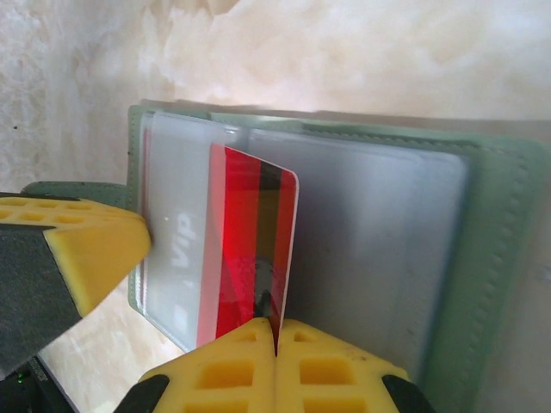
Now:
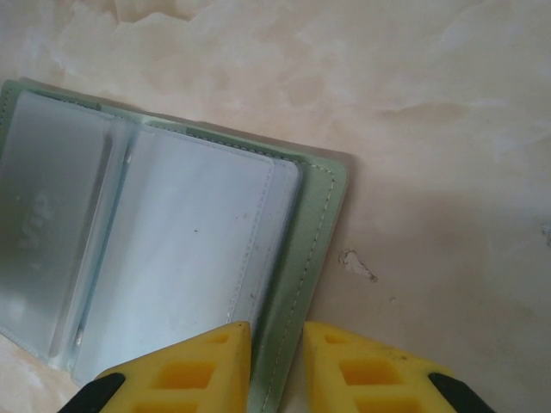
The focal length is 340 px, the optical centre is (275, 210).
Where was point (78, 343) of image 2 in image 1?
hidden
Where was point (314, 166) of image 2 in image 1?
[487, 149]
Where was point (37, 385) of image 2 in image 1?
hidden
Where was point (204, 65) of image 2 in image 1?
[310, 40]
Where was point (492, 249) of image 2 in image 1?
out of view
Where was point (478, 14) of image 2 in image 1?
out of view
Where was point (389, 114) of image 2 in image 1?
out of view
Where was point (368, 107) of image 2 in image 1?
out of view
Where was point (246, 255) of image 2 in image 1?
[399, 279]
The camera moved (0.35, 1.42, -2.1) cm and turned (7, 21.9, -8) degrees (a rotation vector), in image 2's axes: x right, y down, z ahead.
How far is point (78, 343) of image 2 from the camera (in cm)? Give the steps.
In image 1: hidden, so can't triangulate
Depth ≈ 12.2 cm
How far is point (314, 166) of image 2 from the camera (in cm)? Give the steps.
In image 1: (487, 149)
Lens distortion: small
Without the rotation = (487, 149) rotated by (-7, -21.9, 8) degrees = (337, 214)
Shift in y = 214 - 166 = 48 px
Pixels from centre = 214 - 210 = 4 px
Depth = (focal length · move down - pixels from centre · move ahead) / shift = (340 · 1.42 - 4 · (-2.1)) / 48 = (482.8 - (-8.4)) / 48 = 491.2 / 48 = 10.2 cm
